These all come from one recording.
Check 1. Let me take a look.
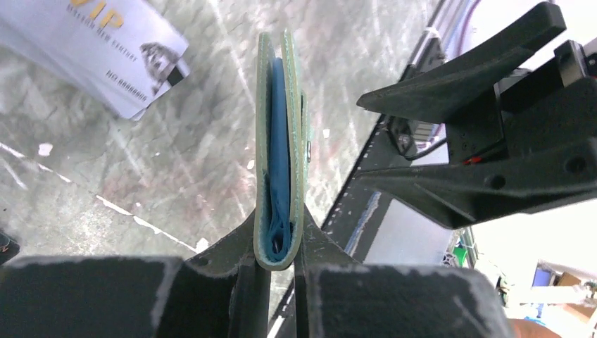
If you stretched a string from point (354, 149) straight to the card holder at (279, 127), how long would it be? I'd say 30.7 cm.
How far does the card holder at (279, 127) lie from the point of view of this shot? Roughly 8.7 cm from the viewpoint.
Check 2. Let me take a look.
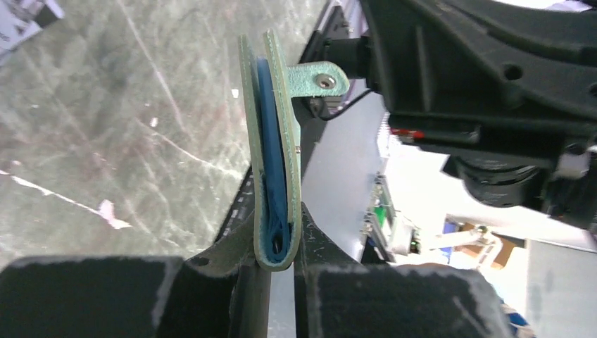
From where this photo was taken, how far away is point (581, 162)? Point (581, 162) sits about 13.6 cm away.
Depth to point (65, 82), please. Looks like 20.0 cm.
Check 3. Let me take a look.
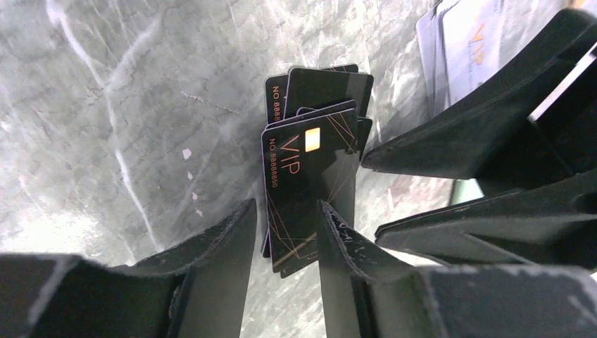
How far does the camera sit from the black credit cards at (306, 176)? Somewhere near 15.4 cm.
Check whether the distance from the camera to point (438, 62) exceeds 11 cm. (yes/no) yes
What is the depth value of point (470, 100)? I'd say 15.9 cm.
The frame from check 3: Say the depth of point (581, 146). It's about 13.8 cm away.
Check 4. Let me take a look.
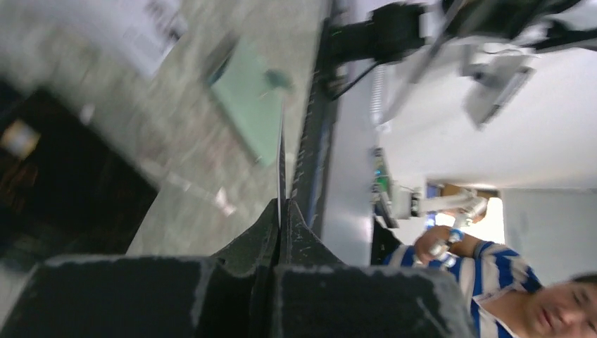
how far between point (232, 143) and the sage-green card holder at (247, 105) Roughly 3.7 cm in a straight line.
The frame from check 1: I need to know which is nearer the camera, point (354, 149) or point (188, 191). Point (188, 191) is nearer.
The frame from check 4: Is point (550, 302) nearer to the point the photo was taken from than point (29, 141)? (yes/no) no
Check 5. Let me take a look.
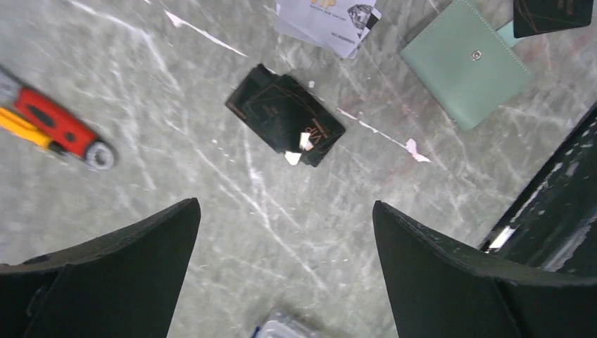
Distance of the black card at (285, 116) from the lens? Somewhere near 33.0 cm.
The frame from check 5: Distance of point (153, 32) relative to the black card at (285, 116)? Looks like 17.5 cm.
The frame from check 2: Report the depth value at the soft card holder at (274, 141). About 8.4 cm.
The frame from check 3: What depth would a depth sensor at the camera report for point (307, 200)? 16.1 cm from the camera.
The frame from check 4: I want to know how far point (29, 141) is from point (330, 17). About 50.8 cm apart.
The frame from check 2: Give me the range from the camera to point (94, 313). That's 3.0 cm.
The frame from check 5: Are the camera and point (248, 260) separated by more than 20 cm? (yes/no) yes
